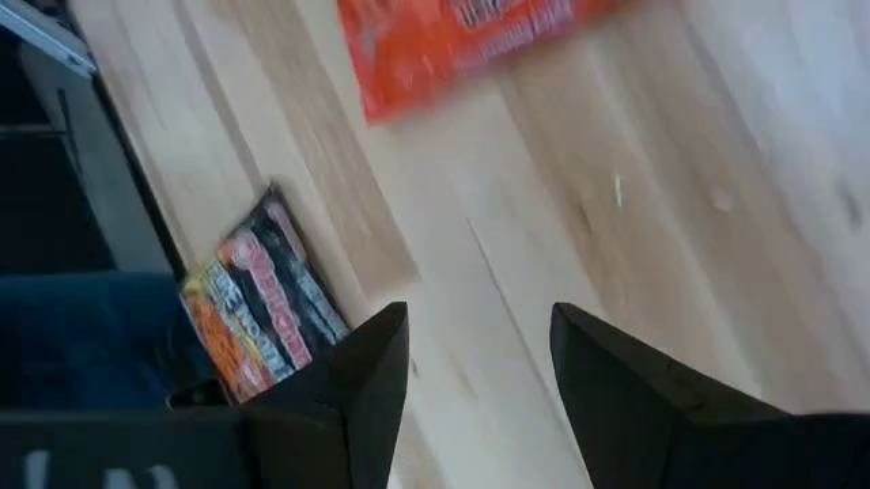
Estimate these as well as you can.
the Maruchan logo near <252, 260> lateral side - left
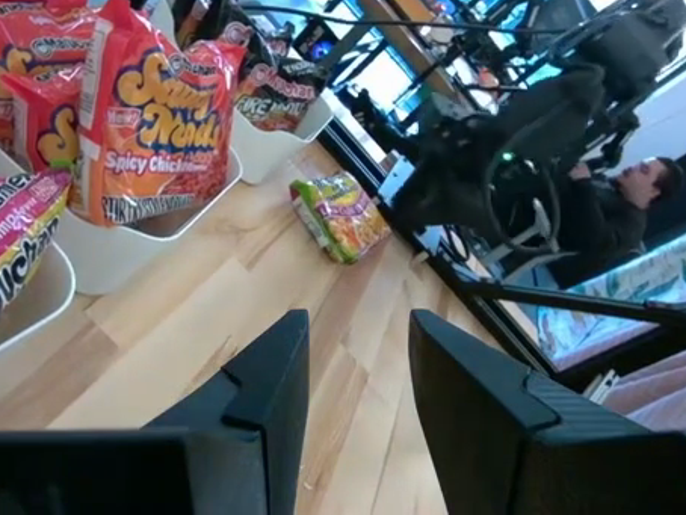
the red-orange packet near <18, 38> lateral side - left
